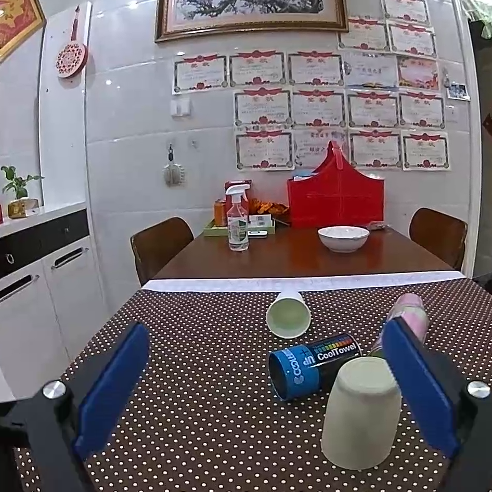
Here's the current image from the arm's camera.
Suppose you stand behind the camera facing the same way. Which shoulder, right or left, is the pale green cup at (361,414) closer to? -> right
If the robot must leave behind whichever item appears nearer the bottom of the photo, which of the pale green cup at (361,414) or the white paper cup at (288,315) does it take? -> the white paper cup
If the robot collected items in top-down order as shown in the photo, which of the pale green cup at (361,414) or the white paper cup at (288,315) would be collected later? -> the pale green cup
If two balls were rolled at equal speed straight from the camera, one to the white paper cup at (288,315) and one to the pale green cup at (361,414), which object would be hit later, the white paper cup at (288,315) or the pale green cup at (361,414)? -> the white paper cup
